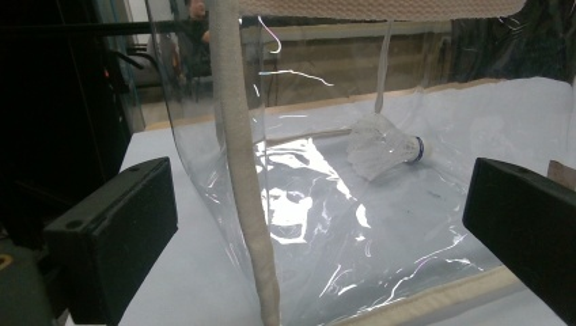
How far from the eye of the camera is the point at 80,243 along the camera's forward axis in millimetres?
54

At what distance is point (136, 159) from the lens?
1.095 feet

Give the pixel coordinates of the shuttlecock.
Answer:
[385,146]

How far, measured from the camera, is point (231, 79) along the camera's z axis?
4.06 inches
